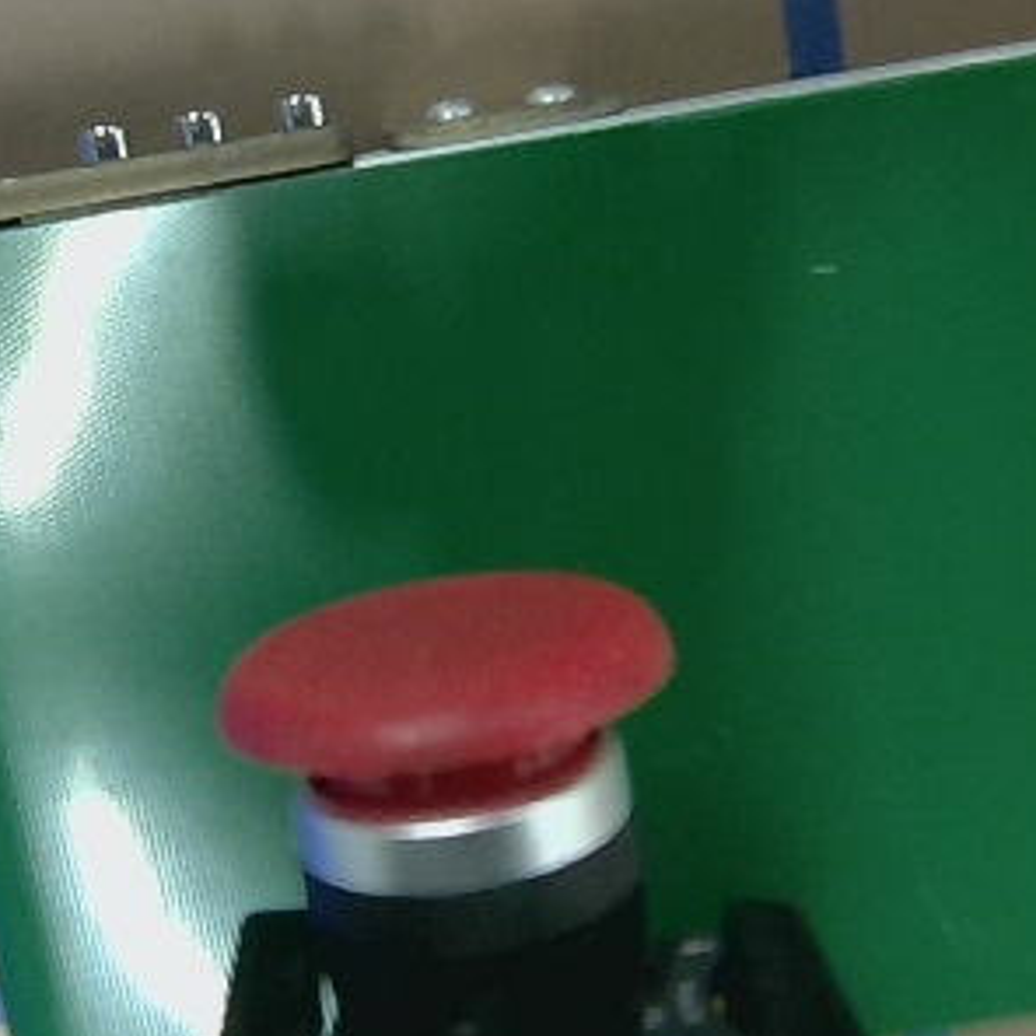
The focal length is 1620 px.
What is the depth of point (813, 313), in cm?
23.8
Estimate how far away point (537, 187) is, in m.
0.233
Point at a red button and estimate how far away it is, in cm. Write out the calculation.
Position in the image: (460, 677)
Endpoints: (229, 741), (667, 631)
Apparent span = √((667 - 229)² + (741 - 631)²) = 452 px
Actual span ≈ 3.9 cm
Distance from the camera = focal length × actual span / apparent span = 1620 × 3.9 / 452 = 14.0 cm
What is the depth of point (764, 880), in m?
0.255
